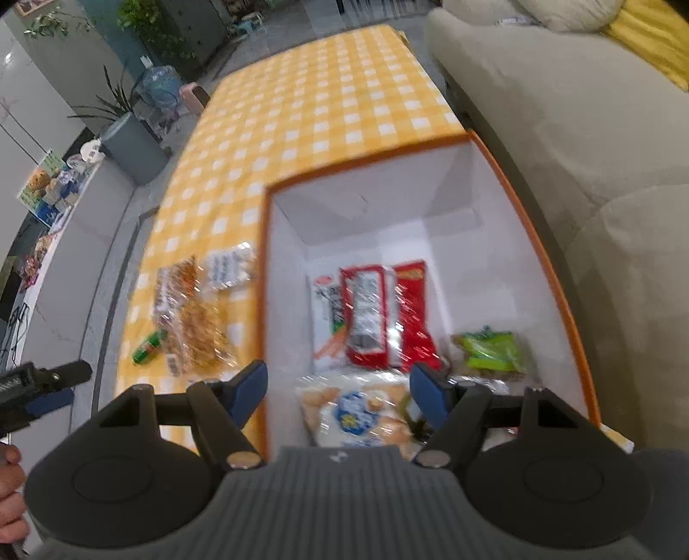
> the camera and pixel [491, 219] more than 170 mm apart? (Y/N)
Y.
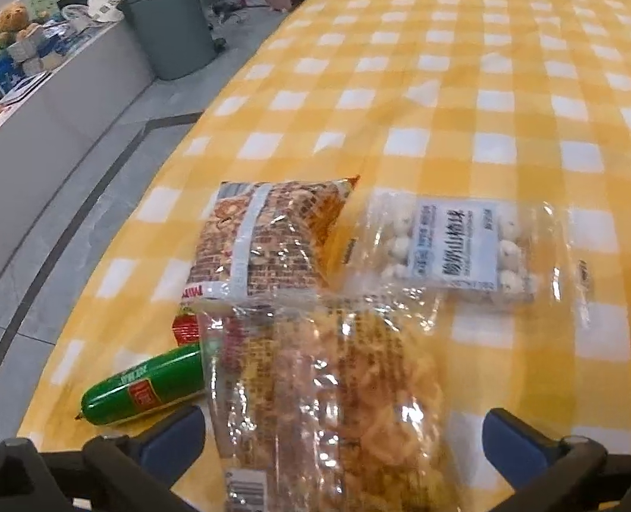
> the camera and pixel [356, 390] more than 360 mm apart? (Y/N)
N.
